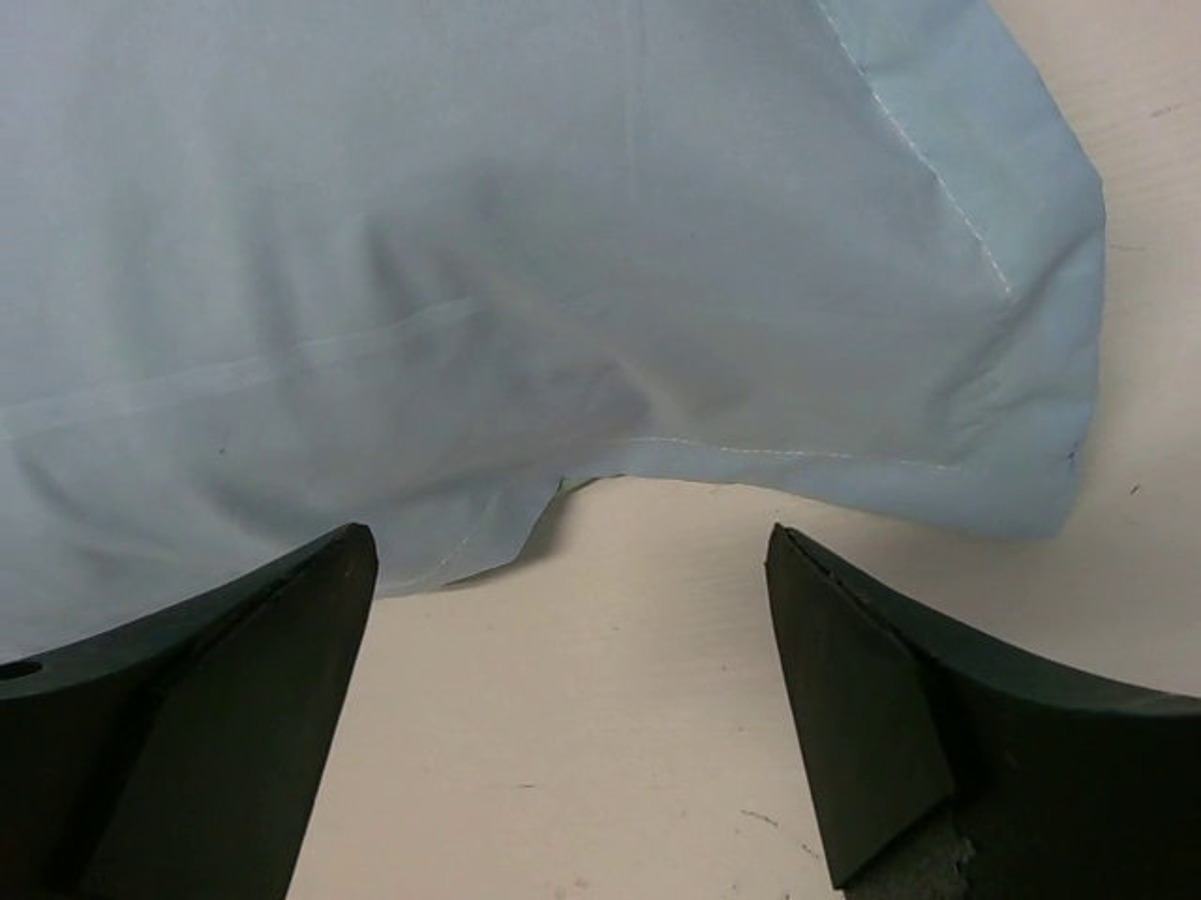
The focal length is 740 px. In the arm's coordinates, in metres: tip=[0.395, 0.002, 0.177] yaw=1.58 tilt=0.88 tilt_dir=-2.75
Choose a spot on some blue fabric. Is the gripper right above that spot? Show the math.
Blue fabric: pixel (385, 263)
Where the gripper would land: (749, 471)
Gap right in the picture ≈ -0.055 m
Gap up in the picture ≈ 0.062 m
Picture right, in the arm's axes = (cos(yaw), sin(yaw)) = (cos(1.58), sin(1.58)) = (-0.009, 1.000)
Picture up, in the arm's axes = (-sin(yaw), cos(yaw)) = (-1.000, -0.009)
Move = gap right * picture right + gap up * picture up = -0.055 * (-0.009, 1.000) + 0.062 * (-1.000, -0.009) = (-0.062, -0.056) m
Goal = tip + move = (0.395, 0.002) + (-0.062, -0.056) = (0.333, -0.054) m
Length of the move = sqrt((-0.062)^2 + (-0.056)^2) = 0.084 m
Lined up (within 0.02 m)? 0.084 >= 0.02, so no
